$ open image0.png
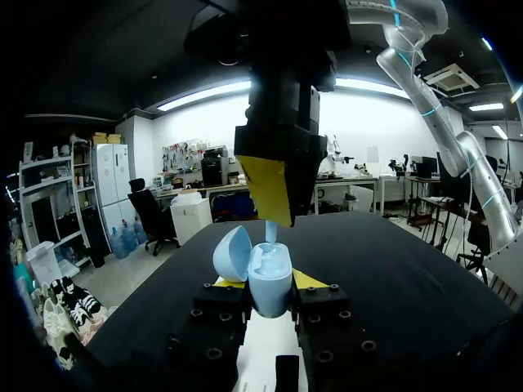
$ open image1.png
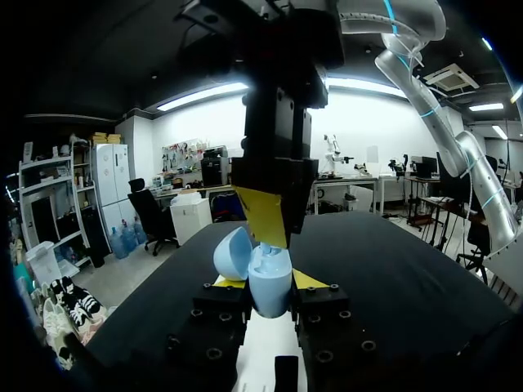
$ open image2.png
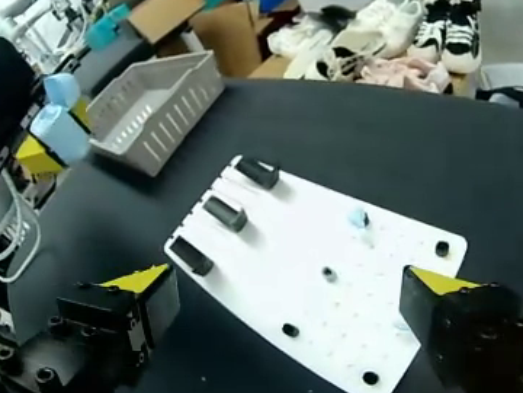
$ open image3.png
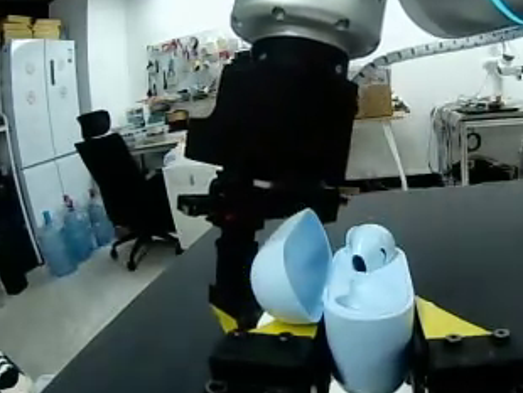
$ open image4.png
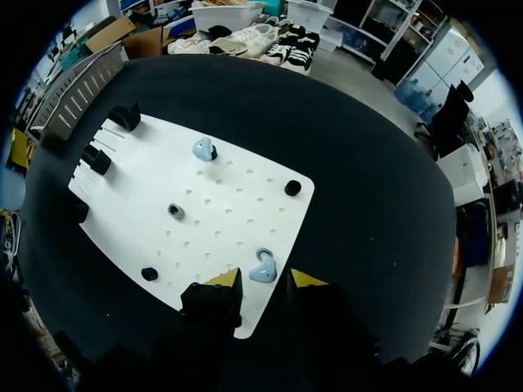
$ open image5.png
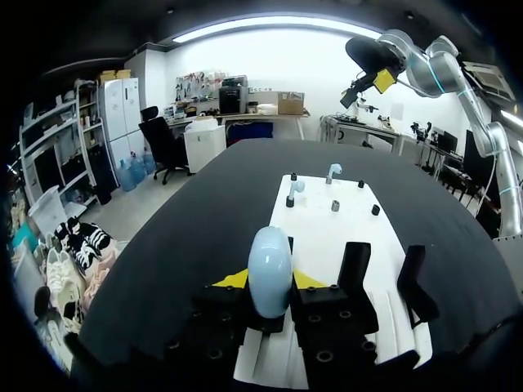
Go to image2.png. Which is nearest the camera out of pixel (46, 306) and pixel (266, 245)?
Pixel (266, 245) is closer.
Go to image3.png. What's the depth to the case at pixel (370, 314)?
About 0.08 metres.
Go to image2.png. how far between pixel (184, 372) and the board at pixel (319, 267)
Close to 0.18 metres.
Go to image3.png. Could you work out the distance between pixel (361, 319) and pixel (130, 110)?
I'd say 3.93 metres.
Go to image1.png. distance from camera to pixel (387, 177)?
Depth: 2.37 metres.
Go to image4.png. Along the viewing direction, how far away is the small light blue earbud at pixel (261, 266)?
Maybe 0.10 metres.
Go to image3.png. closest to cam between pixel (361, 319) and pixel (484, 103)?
Closer: pixel (361, 319)
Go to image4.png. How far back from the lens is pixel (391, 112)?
1.43 metres from the camera.
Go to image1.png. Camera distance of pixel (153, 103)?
Around 2.46 metres.
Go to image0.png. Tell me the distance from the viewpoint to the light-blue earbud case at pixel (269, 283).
That's 0.08 metres.
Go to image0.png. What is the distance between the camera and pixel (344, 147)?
I'd estimate 2.82 metres.
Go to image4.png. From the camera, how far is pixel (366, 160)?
Pixel (366, 160) sits about 0.18 metres away.
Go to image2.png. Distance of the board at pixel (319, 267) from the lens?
Approximately 0.27 metres.
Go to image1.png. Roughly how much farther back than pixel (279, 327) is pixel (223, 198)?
About 2.56 metres.
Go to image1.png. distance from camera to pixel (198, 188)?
Approximately 2.77 metres.
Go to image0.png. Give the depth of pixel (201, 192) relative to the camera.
Its depth is about 2.67 metres.
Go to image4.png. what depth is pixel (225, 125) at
0.17 metres.
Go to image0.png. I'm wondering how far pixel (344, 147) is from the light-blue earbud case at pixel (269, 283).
I get 3.22 metres.
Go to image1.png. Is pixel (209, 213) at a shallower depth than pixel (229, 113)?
Yes
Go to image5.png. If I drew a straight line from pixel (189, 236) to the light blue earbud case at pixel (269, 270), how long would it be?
Roughly 0.14 metres in a straight line.
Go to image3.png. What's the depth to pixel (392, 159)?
Close to 2.92 metres.
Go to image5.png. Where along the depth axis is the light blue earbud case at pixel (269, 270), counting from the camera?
It's about 0.08 metres away.
